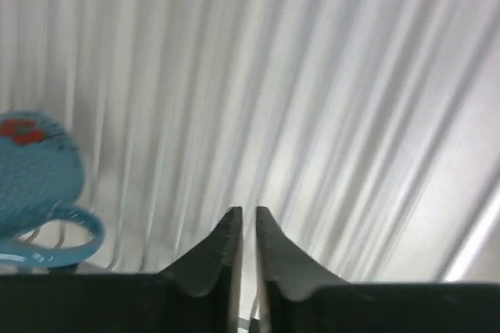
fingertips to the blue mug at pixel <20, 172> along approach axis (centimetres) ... 5.1
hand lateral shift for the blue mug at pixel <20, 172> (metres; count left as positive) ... 0.138
